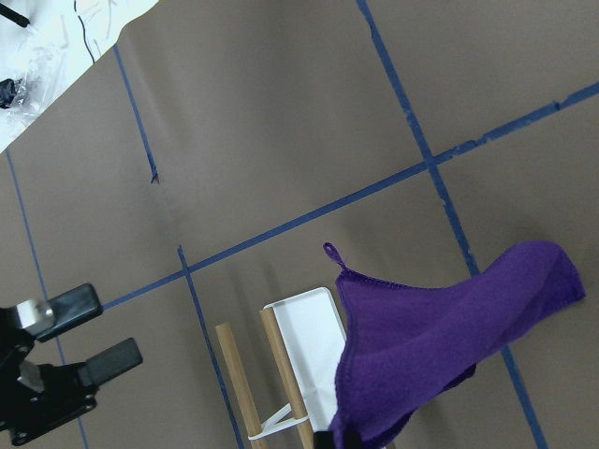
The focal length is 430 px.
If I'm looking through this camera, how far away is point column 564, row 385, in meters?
0.419

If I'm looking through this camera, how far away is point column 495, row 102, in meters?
0.436

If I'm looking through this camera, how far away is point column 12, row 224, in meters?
0.937

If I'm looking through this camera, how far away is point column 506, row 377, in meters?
0.446

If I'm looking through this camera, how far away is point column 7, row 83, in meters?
1.031

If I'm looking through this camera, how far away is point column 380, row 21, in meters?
0.491

